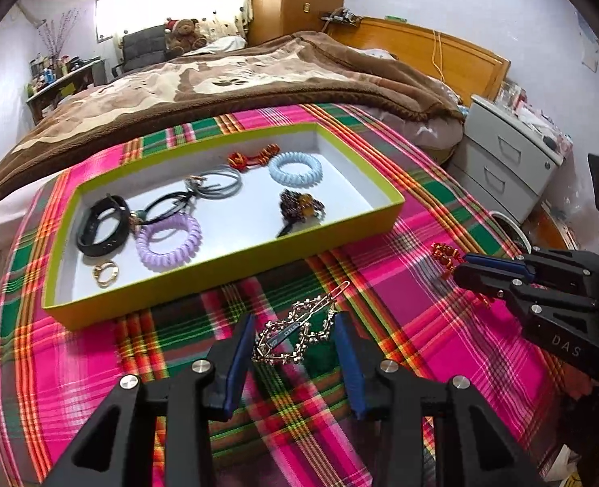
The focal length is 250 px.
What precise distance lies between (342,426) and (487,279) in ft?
0.417

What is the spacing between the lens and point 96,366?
0.107 m

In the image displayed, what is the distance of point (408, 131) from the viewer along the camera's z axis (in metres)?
0.635

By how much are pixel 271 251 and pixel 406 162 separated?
0.770 feet

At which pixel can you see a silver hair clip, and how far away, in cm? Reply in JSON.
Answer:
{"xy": [297, 332], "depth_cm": 11.6}

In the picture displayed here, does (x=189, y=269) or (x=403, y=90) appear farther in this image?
(x=403, y=90)

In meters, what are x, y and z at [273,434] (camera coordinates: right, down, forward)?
(-0.013, 0.100, 0.103)

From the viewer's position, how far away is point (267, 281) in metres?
0.164

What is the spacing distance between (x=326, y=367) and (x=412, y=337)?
61 millimetres

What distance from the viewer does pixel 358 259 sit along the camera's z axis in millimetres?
183

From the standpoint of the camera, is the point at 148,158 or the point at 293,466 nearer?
the point at 293,466

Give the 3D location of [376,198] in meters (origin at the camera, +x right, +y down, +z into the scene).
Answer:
(0.069, -0.040, 0.213)

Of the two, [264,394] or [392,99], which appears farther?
[392,99]

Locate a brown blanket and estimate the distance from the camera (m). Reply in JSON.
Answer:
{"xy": [216, 81], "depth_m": 0.749}

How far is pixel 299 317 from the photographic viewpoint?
0.395 feet

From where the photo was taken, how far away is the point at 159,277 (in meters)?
0.122

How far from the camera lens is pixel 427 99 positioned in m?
0.637

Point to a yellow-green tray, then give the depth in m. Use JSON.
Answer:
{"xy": [224, 265], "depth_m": 0.142}

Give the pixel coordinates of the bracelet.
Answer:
(445,255)

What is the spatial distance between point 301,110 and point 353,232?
279 mm

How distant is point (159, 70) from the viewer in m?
1.005
